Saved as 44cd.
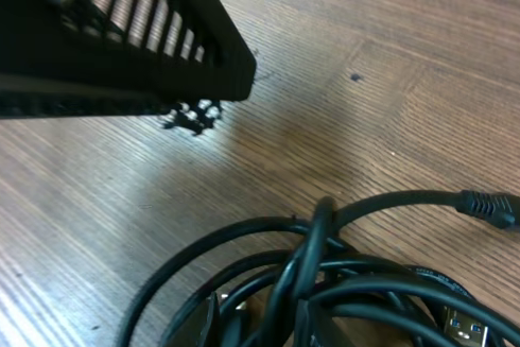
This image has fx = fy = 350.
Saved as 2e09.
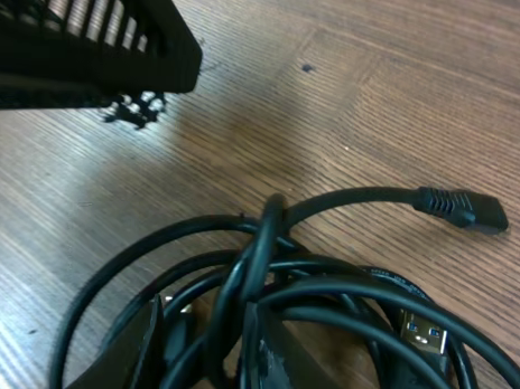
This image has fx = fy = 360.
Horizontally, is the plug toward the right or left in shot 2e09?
right
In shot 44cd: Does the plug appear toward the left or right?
right
